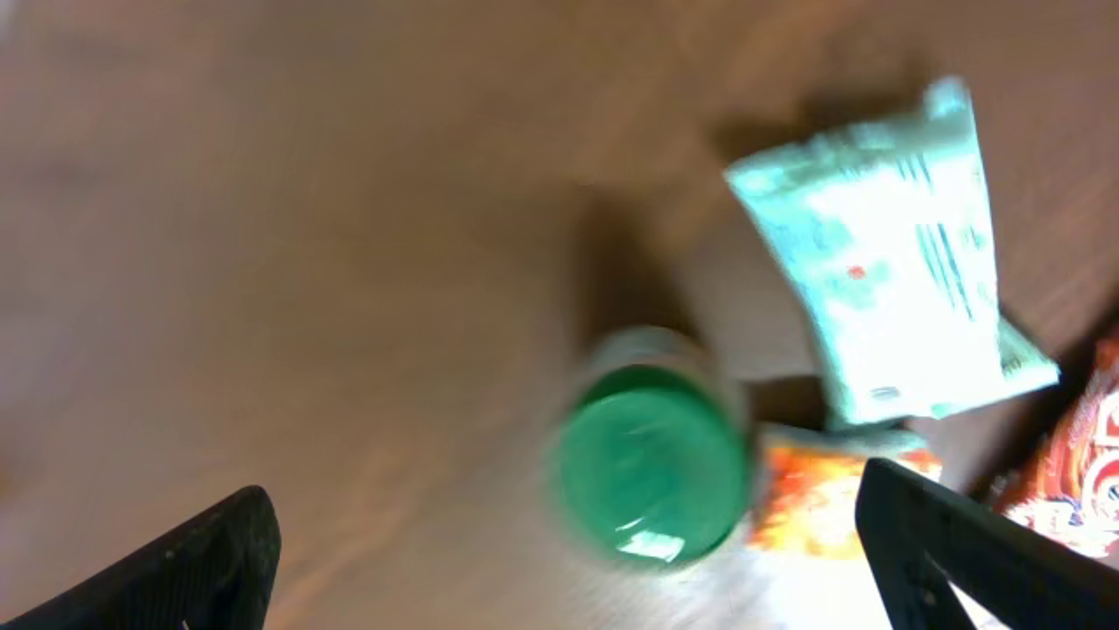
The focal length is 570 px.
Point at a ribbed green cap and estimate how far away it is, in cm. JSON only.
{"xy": [651, 482], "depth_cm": 18.9}
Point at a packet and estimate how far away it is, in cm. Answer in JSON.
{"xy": [868, 209], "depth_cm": 20.1}
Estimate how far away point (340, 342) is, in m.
0.296
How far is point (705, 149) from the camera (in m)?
0.239
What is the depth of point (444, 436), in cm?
29.6
